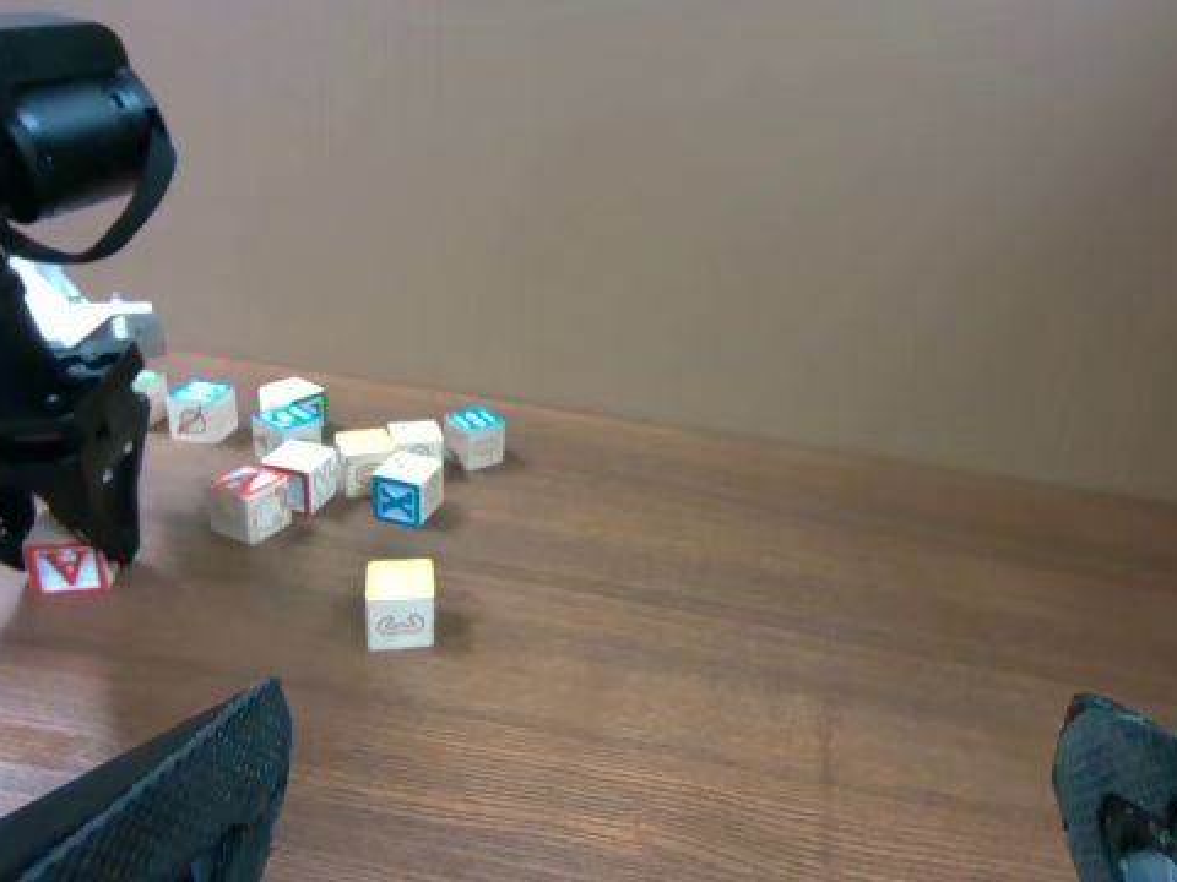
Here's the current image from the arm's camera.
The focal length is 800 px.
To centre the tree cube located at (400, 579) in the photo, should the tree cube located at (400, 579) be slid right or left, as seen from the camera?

right

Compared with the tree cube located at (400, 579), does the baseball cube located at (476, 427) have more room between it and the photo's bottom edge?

yes

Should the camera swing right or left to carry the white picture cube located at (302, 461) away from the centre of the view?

right

